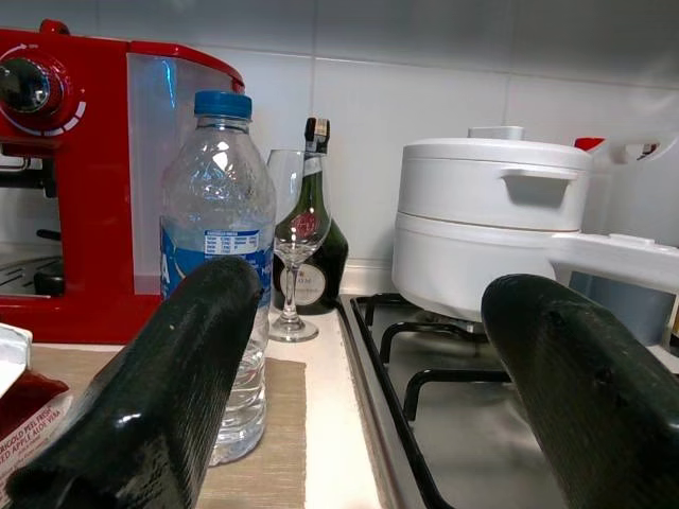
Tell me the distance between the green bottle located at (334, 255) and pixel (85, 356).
28.2 centimetres
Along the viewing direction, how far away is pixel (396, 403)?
30.6 centimetres
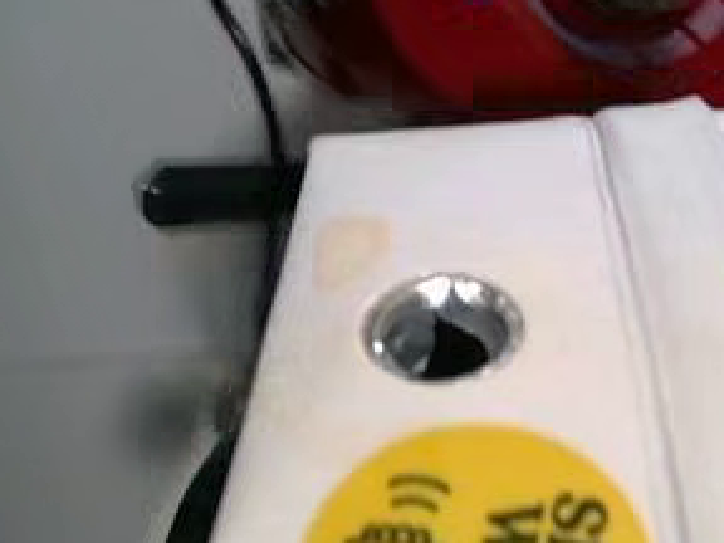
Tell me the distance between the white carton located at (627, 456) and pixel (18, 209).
49.9 centimetres
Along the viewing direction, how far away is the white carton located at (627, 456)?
6.3 centimetres
